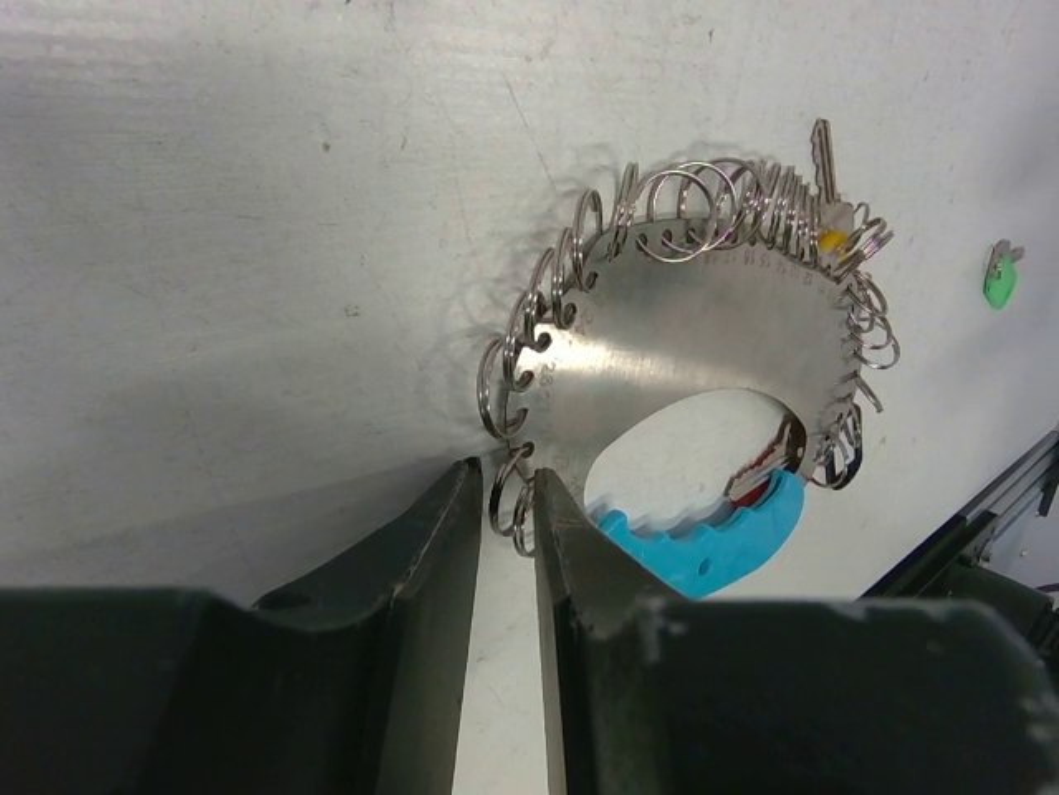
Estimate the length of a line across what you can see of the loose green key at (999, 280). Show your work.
Physical span ~ 3.8 cm
Endpoints: (993, 308), (1009, 241)
Apparent span = sqrt((1009 - 993)**2 + (308 - 241)**2) = 69 px
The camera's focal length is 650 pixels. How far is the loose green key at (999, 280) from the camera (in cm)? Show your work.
Distance from the camera = focal length * physical span / apparent span = 650 * 3.8 / 69 = 35.8 cm
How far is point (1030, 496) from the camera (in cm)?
64.1
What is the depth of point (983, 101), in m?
0.28
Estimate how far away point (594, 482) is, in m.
0.18
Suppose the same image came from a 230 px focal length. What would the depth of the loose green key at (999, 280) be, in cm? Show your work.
Distance from the camera = focal length * physical span / apparent span = 230 * 3.8 / 69 = 12.7 cm
